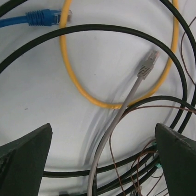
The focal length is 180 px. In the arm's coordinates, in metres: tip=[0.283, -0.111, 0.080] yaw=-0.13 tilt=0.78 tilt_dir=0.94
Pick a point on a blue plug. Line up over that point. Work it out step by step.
Blue plug: pixel (43, 17)
Going straight down, the gripper lands at: (77, 110)
Gap right in the picture ≈ -0.033 m
Gap up in the picture ≈ 0.096 m
Picture right, in the arm's axes = (cos(yaw), sin(yaw)) = (cos(-0.13), sin(-0.13)) = (0.992, -0.130)
Picture up, in the arm's axes = (-sin(yaw), cos(yaw)) = (0.130, 0.992)
Move = gap right × picture right + gap up × picture up = -0.033 × (0.992, -0.130) + 0.096 × (0.130, 0.992) = (-0.020, 0.100) m
Target = tip + move = (0.283, -0.111) + (-0.020, 0.100) = (0.263, -0.011) m
Distance to move = √((-0.020)² + 0.100²) = 0.102 m
Lined up already (within 0.02 m)? 0.102 ≥ 0.02, so no
